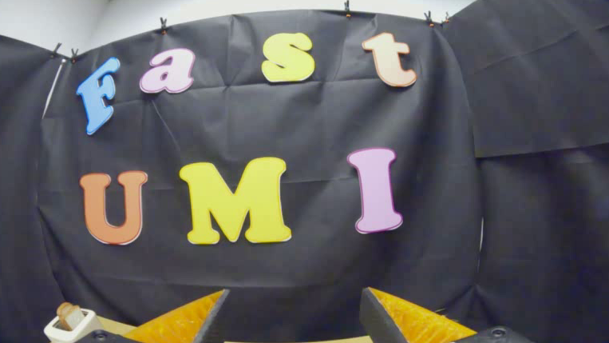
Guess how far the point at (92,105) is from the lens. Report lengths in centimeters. It's roughly 81.3 centimeters from the lens.
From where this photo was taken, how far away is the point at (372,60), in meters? 0.967 meters.
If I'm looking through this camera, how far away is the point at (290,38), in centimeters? Approximately 96.0 centimeters.
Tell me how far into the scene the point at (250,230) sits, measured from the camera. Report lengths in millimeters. The point at (250,230) sits about 811 millimeters away.
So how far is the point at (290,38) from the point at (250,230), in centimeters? Approximately 89.2 centimeters.
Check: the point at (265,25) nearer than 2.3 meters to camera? Yes
